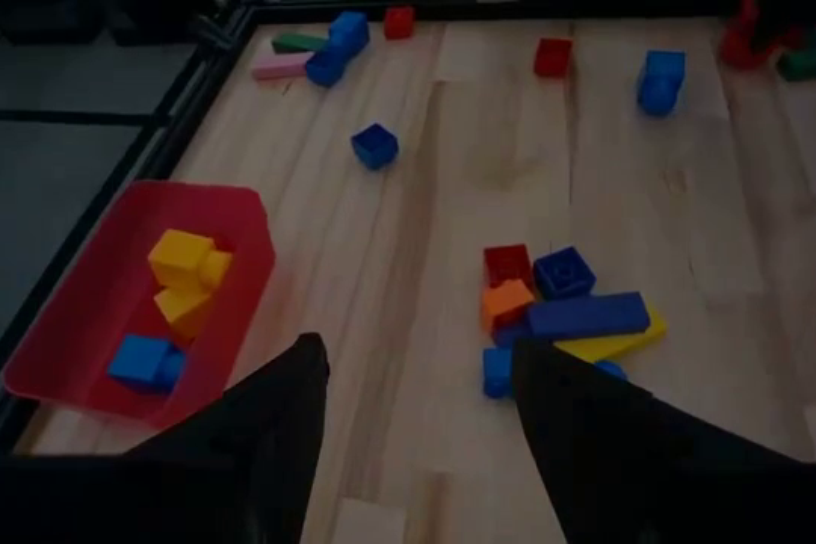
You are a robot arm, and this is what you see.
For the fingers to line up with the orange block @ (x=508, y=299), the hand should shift 0.075 metres to the right.
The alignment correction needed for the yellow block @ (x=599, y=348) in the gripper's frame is 0.133 metres to the right and 0.100 metres down.
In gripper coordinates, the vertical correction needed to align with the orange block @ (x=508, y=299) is 0.075 metres down.
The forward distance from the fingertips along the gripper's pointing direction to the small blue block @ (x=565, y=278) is 0.230 metres.
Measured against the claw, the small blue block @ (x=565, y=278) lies right.
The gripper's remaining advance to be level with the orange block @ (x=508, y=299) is 0.215 metres.
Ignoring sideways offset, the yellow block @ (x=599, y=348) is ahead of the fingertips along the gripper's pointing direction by 0.194 metres.
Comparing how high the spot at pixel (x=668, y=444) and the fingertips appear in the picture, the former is lower.
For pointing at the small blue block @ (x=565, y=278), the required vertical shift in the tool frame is down.
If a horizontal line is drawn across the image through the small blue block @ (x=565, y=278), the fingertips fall below it.
